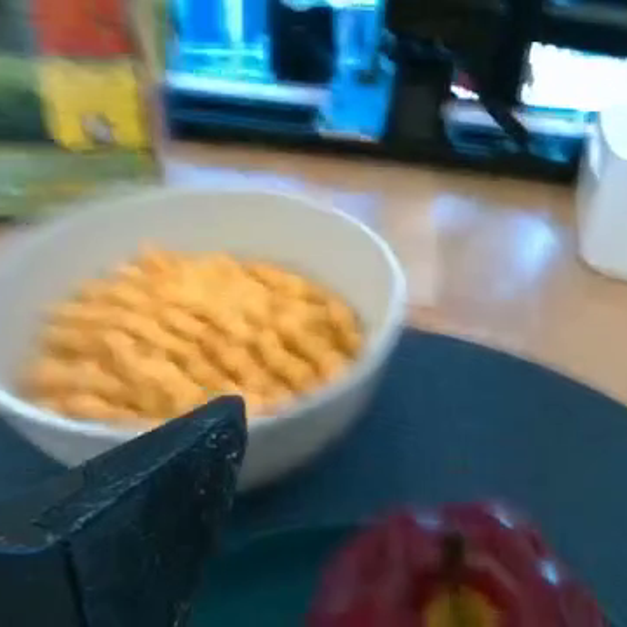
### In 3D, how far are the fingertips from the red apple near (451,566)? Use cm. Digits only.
3

